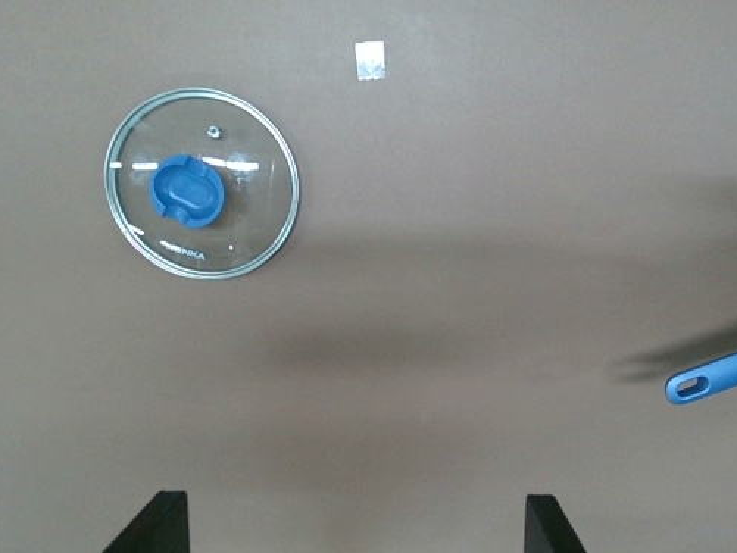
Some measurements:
Along the camera's viewing axis, pixel (281, 138) is 0.51 m out.
Pixel (636, 187) appears at a camera distance of 0.53 m.
Pixel (350, 118) has a depth from the camera of 0.51 m.
Measured from the camera, the farther of pixel (38, 149) and pixel (375, 503) is pixel (375, 503).
